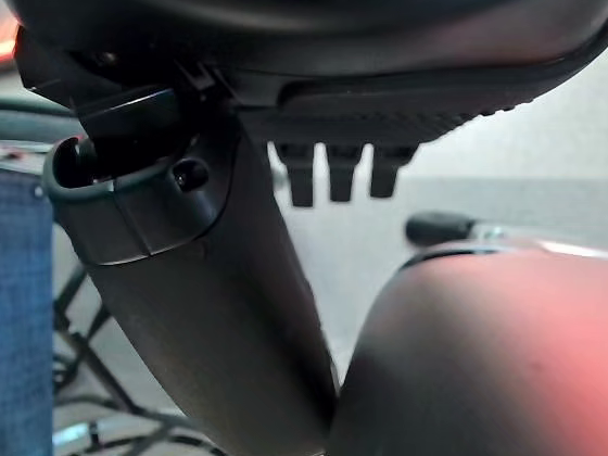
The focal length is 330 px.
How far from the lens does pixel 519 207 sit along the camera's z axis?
0.52m

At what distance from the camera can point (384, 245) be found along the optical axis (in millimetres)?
568

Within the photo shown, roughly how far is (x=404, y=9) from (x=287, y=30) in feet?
0.05

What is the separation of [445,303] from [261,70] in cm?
5.9

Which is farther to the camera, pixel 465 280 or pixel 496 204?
pixel 496 204

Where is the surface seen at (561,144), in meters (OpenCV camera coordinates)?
(0.403, -0.130, 0.506)

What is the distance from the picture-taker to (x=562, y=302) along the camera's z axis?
0.227 ft

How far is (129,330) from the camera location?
61mm

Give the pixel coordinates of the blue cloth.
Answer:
(3, 313)

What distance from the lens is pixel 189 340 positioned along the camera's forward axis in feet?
0.21

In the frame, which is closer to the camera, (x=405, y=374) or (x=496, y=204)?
(x=405, y=374)

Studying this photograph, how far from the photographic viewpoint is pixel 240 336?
6.5 cm

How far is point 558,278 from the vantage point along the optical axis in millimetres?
77

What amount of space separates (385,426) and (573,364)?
0.112 feet

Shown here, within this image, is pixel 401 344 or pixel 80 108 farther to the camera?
pixel 401 344

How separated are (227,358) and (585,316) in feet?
0.24

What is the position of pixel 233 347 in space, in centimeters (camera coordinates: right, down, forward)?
(-1.4, 2.5, 6.6)

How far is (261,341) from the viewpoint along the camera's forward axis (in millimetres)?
67
